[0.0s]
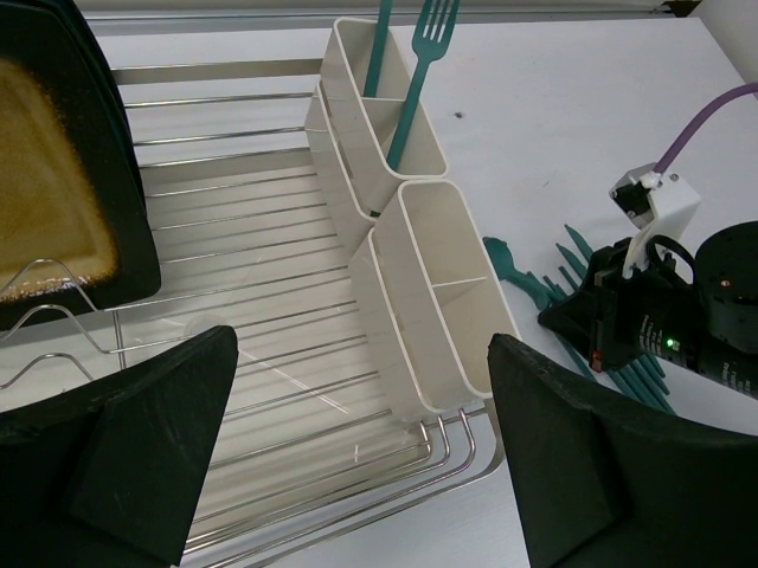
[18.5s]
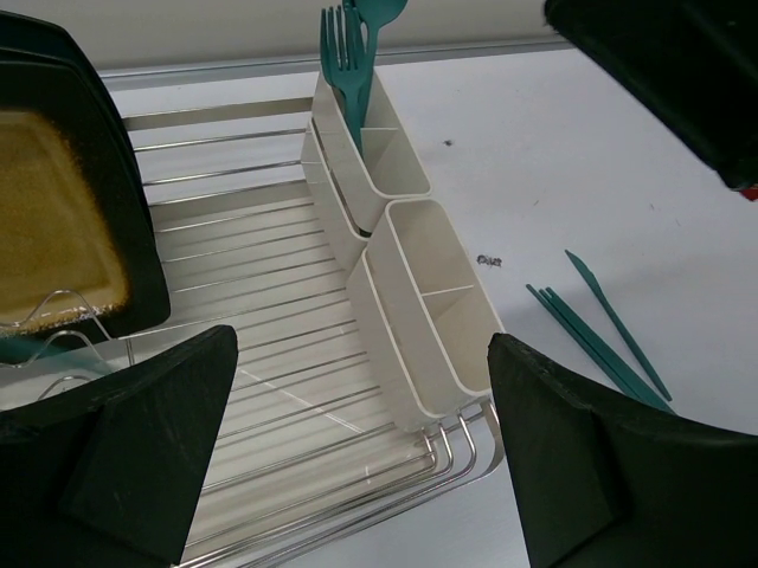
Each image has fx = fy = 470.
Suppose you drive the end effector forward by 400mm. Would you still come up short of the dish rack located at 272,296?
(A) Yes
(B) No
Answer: B
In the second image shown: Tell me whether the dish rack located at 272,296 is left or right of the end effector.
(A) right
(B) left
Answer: B
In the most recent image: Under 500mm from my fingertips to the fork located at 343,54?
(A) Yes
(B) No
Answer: A
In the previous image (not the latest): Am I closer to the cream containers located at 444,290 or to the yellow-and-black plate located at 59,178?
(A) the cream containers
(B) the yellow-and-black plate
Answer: A
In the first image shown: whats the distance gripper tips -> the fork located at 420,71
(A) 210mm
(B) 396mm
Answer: A
